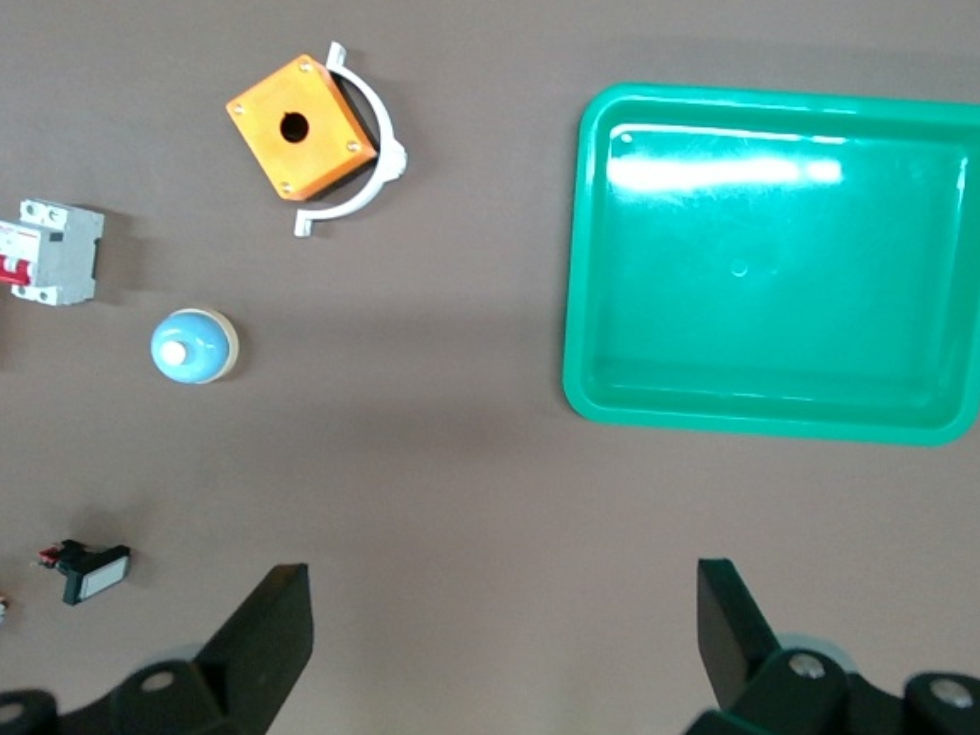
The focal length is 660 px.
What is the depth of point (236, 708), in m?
0.11
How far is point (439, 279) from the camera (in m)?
0.54
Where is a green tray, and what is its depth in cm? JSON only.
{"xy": [787, 255], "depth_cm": 52.7}
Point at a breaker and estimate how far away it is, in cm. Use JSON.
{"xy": [46, 250], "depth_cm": 49.3}
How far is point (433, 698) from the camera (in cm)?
60.5
